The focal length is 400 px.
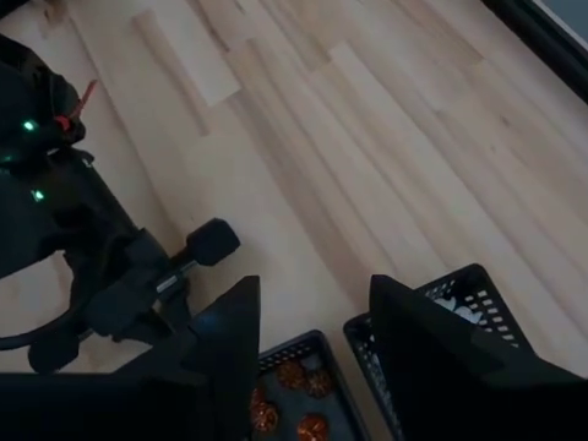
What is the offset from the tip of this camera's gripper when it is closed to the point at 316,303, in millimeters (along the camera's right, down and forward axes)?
(14, 55, 248)

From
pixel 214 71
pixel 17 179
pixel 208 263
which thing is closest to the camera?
pixel 17 179

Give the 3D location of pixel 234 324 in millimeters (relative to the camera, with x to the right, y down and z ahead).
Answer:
(-11, 20, 75)

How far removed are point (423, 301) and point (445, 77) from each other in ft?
1.209

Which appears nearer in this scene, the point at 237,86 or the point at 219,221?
the point at 219,221

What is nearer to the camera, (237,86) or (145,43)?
(237,86)

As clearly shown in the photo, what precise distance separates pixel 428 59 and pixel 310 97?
4.86 inches

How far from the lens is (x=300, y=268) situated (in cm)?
36.9

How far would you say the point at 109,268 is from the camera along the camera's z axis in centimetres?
26.3

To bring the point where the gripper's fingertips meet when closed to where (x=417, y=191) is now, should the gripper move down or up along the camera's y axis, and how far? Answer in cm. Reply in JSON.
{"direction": "up", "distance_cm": 4.5}

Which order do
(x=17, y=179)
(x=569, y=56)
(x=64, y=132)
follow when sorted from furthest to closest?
(x=569, y=56), (x=64, y=132), (x=17, y=179)

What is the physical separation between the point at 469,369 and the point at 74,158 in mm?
284

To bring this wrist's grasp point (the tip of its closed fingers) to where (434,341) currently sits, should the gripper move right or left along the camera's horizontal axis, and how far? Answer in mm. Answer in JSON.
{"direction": "right", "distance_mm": 19}

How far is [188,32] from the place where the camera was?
46.6cm

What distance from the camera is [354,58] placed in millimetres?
420

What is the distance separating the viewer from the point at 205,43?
1.498 ft

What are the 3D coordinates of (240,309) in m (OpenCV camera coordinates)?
(-0.011, 0.018, 0.081)

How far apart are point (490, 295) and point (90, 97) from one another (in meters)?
0.467

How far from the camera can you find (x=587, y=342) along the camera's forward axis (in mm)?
318

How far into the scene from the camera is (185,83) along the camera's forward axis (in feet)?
1.462

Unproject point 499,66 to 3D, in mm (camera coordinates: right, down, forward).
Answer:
(198, -149, 392)

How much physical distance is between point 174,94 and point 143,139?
0.061m

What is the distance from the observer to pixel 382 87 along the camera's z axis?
0.405 m

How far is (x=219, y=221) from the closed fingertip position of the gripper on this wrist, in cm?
22.4

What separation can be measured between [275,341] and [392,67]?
294 mm

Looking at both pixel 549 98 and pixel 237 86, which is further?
pixel 237 86

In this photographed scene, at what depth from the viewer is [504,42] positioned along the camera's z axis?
1.305 ft
